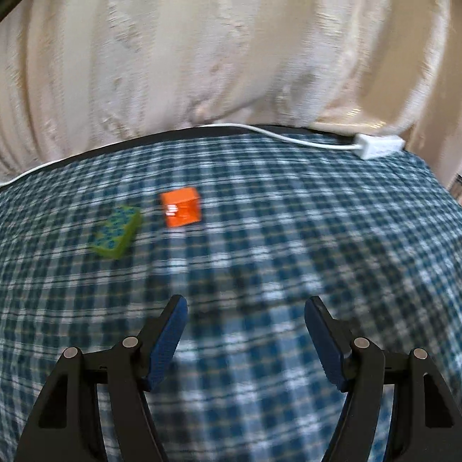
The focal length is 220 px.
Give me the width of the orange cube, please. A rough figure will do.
About 3 cm
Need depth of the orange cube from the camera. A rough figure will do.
About 20 cm
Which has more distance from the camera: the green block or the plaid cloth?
The plaid cloth
